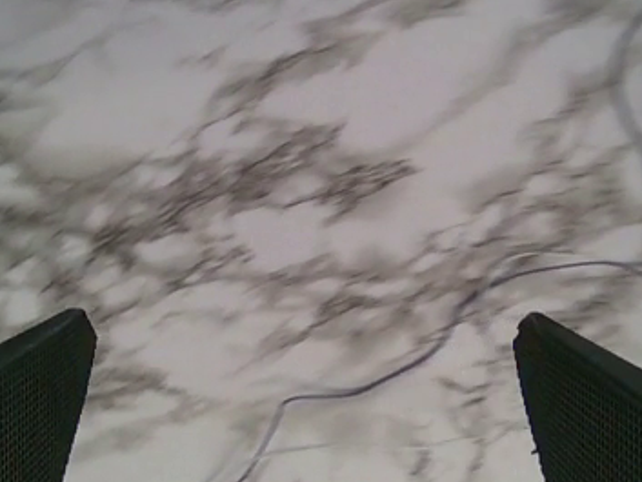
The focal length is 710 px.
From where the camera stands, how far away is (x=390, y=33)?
1.577 feet

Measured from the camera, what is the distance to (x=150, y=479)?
0.399 m

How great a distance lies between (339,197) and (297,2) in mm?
137

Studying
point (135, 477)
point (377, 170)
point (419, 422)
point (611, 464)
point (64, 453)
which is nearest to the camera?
point (611, 464)

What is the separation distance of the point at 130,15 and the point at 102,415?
250 millimetres

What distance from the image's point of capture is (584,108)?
49.1 centimetres

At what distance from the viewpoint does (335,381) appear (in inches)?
16.79

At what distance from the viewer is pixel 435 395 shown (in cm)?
43.4

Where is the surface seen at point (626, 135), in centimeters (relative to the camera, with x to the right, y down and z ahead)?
(21.1, -7.3, 49.2)

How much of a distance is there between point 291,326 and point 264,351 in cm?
2.2

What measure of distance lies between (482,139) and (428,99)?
0.148 feet

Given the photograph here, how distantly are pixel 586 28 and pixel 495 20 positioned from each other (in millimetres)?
68

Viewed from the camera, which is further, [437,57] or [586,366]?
[437,57]

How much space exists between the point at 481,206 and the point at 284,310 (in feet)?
0.476

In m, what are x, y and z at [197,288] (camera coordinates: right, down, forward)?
(-0.074, 0.028, 0.426)

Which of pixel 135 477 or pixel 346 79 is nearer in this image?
pixel 135 477

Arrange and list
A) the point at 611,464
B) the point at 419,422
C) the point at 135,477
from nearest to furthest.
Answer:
the point at 611,464, the point at 135,477, the point at 419,422

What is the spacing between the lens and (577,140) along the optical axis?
485 millimetres

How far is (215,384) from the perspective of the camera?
416 mm

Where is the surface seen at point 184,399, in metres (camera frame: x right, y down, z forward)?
(-0.079, 0.091, 0.411)

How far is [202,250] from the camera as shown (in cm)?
43.1

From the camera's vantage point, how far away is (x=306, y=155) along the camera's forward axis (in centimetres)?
45.4

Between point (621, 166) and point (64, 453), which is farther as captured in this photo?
point (621, 166)
